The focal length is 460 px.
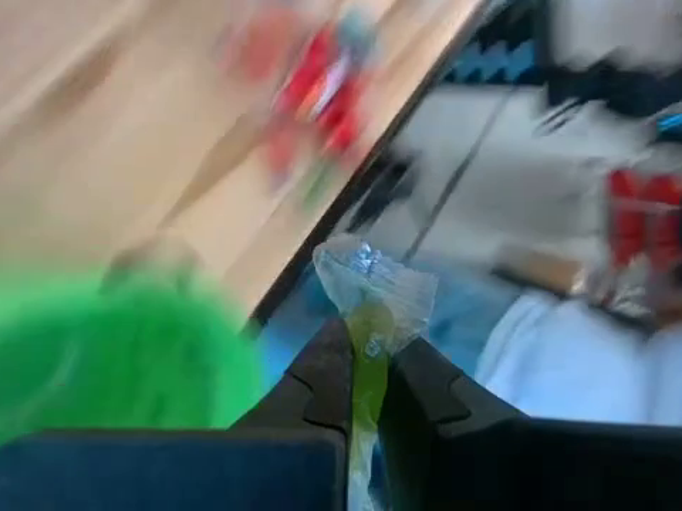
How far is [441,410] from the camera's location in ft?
0.208

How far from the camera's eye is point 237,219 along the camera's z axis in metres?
0.363

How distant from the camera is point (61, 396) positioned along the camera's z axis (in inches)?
11.19

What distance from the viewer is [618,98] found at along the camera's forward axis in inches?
28.57

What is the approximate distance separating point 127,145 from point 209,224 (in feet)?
0.282

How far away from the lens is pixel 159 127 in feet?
0.960

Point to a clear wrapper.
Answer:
[364,305]

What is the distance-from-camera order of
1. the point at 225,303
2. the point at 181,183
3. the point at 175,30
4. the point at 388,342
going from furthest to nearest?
the point at 225,303 → the point at 181,183 → the point at 175,30 → the point at 388,342

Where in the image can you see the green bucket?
[46,383]

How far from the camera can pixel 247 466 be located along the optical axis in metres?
0.034

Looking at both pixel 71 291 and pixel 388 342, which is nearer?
pixel 388 342

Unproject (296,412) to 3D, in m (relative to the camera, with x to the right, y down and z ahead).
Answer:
(-0.006, 0.021, 0.062)

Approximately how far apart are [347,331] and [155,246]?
256 mm

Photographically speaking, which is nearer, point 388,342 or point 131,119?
point 388,342

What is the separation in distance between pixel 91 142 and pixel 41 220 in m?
0.053

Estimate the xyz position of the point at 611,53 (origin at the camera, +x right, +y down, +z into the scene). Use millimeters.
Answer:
(410, -307, 715)

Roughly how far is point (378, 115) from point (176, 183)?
23.7cm

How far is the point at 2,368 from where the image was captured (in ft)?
0.830

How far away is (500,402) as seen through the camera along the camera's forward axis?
0.067 m
